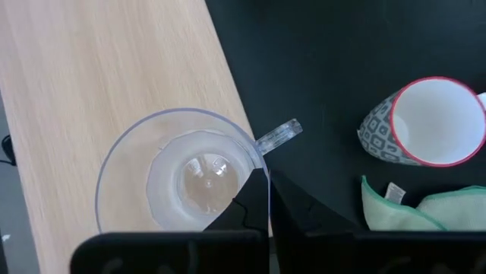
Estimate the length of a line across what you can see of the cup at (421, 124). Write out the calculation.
True size ≈ 8.1 cm
Edge pixels: (421, 78), (421, 164)
Apparent size = 164 - 78 = 86 px
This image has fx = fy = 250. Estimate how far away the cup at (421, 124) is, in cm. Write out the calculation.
Depth = focal length · true size / apparent size = 250 · 8.1 / 86 = 23.5 cm
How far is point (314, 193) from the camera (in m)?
0.331
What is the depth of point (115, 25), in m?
0.223
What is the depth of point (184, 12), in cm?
21.8
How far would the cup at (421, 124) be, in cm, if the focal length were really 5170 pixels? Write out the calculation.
Depth = focal length · true size / apparent size = 5170 · 8.1 / 86 = 486.9 cm
